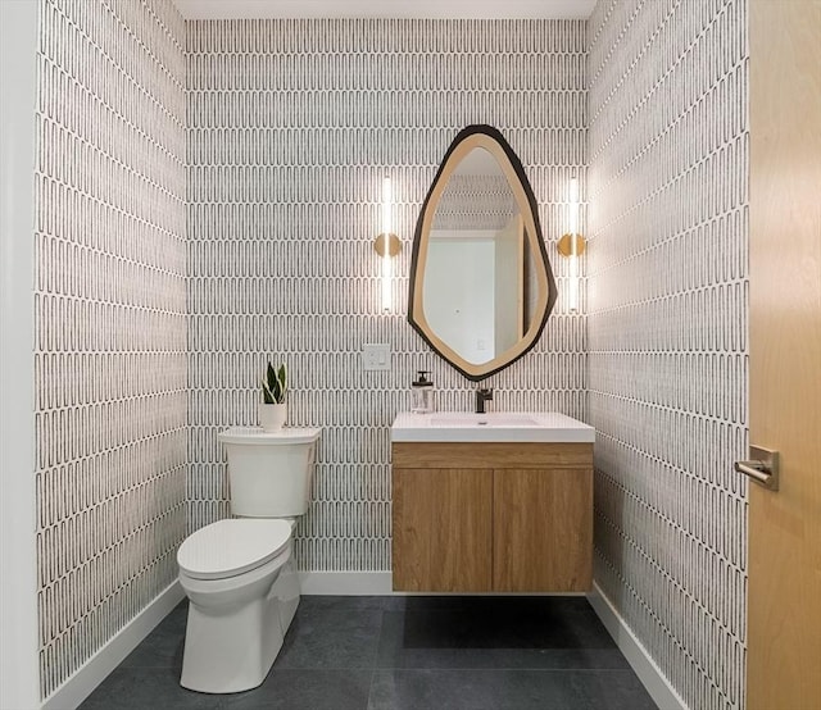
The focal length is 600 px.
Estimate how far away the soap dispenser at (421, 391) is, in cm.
269.7
